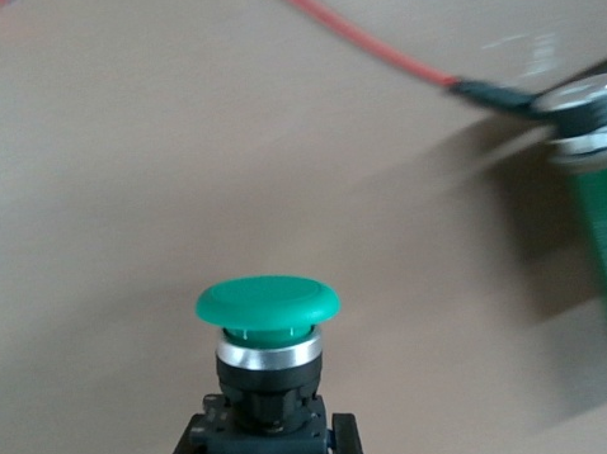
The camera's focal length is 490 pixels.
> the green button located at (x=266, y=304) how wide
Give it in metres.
About 0.038 metres.
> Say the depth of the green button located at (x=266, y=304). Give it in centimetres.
About 12.9 centimetres.
